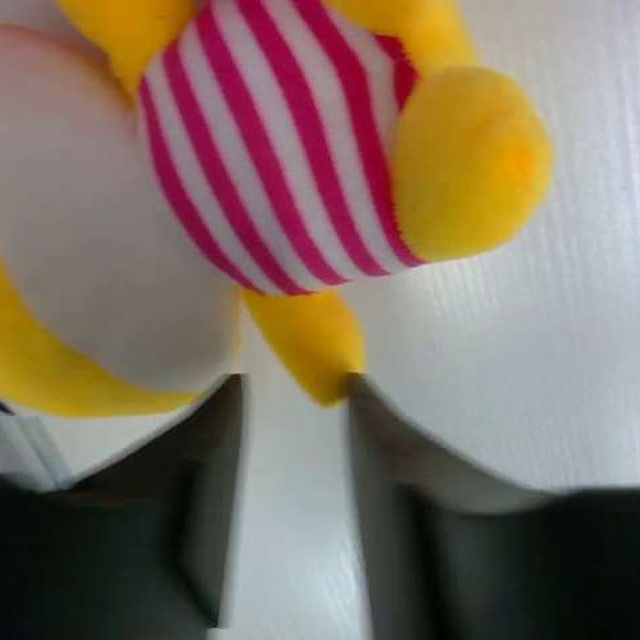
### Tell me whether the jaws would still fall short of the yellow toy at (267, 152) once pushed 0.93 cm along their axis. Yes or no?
Yes

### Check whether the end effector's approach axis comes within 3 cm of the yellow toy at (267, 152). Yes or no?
No

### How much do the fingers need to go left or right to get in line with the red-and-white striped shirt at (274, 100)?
Left by 0.5 cm

